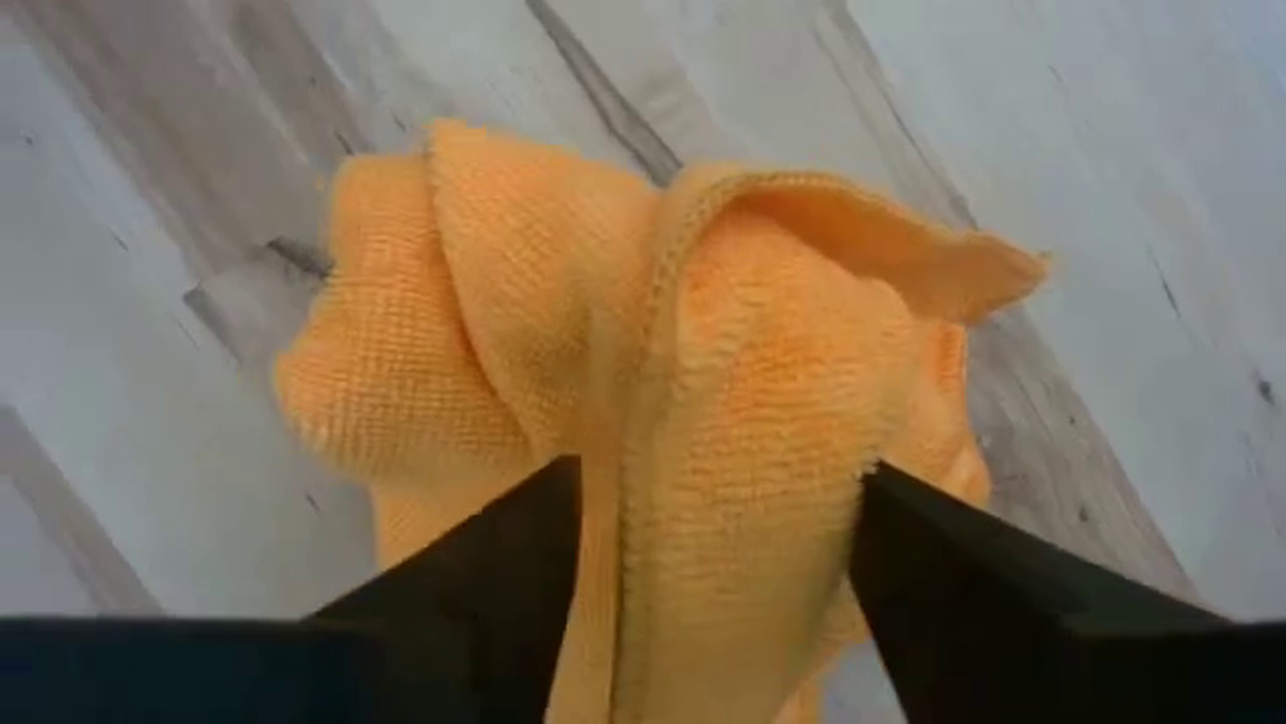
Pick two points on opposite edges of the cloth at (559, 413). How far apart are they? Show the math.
Real span ≈ 9.5 cm
Edge pixels: (294, 344), (859, 492)
Span in pixels = sqrt((859 - 294)^2 + (492 - 344)^2) = 584 px
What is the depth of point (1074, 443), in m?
0.178
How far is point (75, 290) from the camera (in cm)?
15.3
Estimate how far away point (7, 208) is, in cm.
15.2
